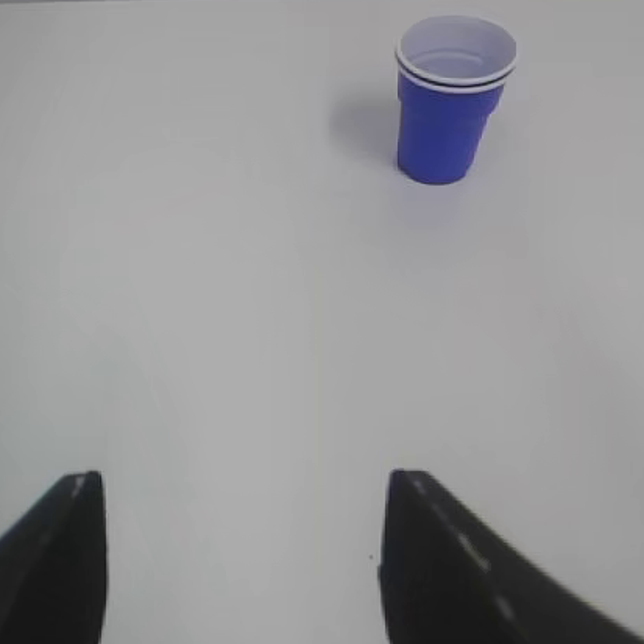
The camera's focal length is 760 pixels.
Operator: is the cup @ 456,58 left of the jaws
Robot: No
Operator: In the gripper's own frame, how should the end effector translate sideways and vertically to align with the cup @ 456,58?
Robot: Right: 0.140 meters and up: 0.055 meters
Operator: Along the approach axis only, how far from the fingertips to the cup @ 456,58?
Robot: About 0.424 meters
